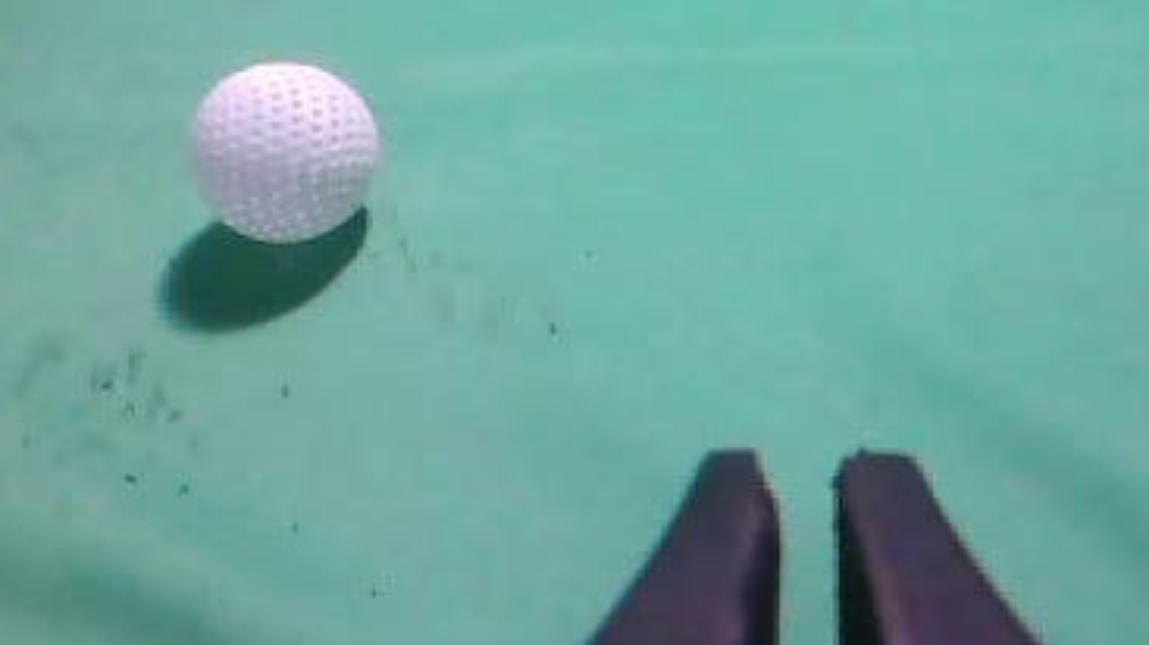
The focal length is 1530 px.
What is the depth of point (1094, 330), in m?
0.303
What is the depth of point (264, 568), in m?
0.272
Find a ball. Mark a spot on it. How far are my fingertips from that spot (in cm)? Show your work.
Where the fingertips would meet: pixel (790, 438), depth ≈ 12.1 cm
Ball: pixel (286, 142), depth ≈ 31.9 cm
Forward = object depth − fingertip depth = 31.9 − 12.1 = 19.8 cm
Right of the fingertips ≈ -10.6 cm
Down from the fingertips ≈ -2.0 cm
Straight-line distance = √(forward² + right² + down²) = √(19.8² + (-10.6)² + (-2.0)²) = 22.5 cm
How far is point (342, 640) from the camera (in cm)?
25.9
